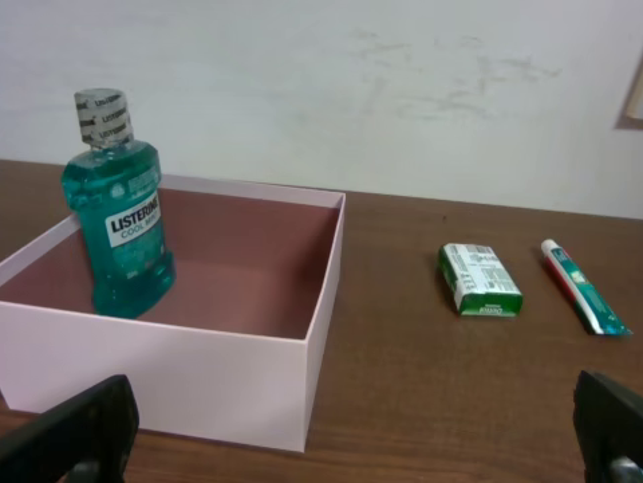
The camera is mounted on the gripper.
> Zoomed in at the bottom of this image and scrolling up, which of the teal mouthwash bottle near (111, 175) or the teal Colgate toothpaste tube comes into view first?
the teal Colgate toothpaste tube
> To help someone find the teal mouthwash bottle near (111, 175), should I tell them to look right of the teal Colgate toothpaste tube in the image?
no
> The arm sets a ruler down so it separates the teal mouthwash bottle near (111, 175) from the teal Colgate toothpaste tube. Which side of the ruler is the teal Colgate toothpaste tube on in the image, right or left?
right
